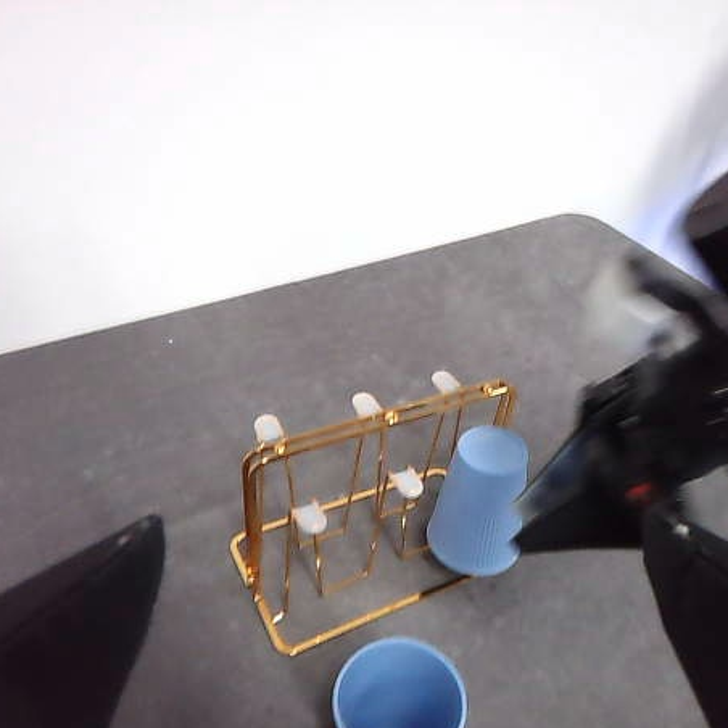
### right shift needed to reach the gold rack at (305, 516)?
No

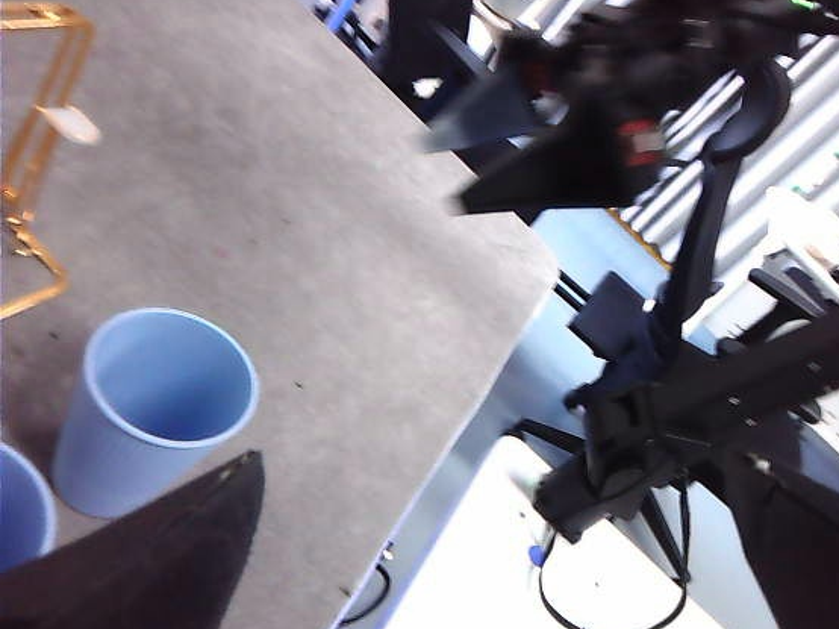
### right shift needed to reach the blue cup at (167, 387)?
No

